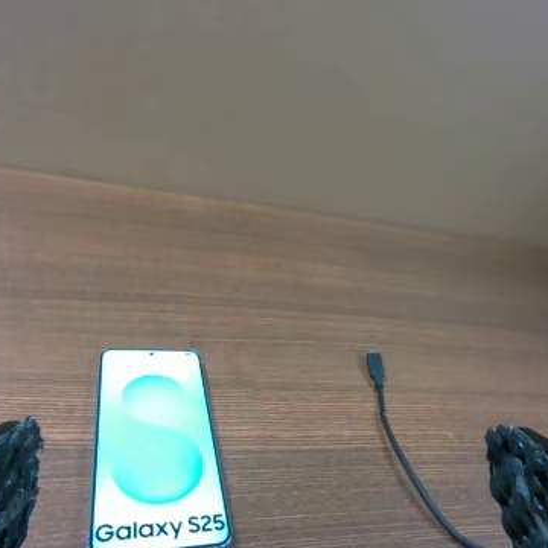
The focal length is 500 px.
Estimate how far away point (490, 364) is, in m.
0.46
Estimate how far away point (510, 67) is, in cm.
61.3
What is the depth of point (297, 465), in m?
0.31
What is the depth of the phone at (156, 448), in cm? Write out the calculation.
True size ≈ 6.9 cm
Endpoints: (95, 448), (216, 448)
Size in the image = 216 − 95 = 121 px
Depth = focal length × true size ÷ size in the image = 500 × 6.9 ÷ 121 = 28.5 cm
